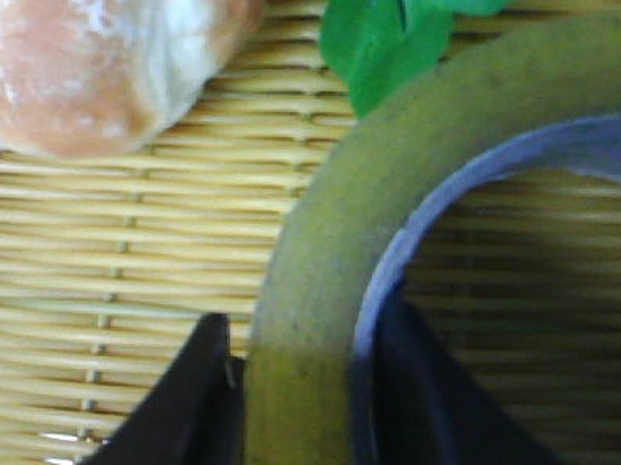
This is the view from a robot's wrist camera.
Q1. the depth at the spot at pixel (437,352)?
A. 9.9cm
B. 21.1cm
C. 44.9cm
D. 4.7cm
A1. A.

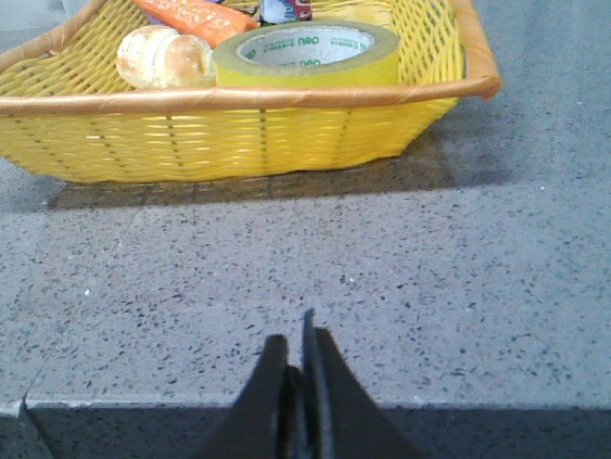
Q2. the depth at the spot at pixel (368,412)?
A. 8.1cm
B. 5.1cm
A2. A.

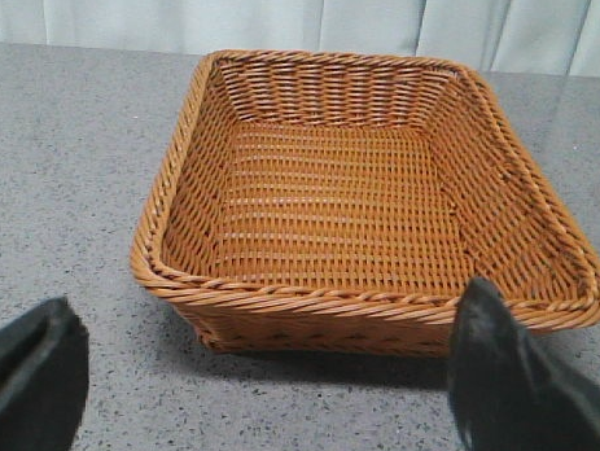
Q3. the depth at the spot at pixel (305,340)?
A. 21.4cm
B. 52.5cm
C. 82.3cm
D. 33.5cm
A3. D.

